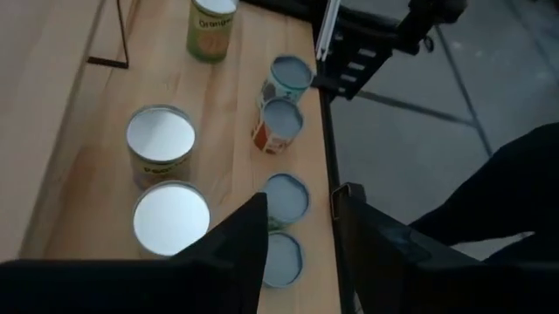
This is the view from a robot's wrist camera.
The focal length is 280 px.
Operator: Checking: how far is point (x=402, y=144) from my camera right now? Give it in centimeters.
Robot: 175.2 centimeters
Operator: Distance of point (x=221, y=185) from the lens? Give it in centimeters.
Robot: 37.8 centimeters
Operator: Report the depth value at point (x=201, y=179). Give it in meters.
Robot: 0.372 meters
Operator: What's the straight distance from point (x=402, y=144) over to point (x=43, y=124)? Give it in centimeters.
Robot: 180.7 centimeters
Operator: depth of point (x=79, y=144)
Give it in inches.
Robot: 13.4 inches
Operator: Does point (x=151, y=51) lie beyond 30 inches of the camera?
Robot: no
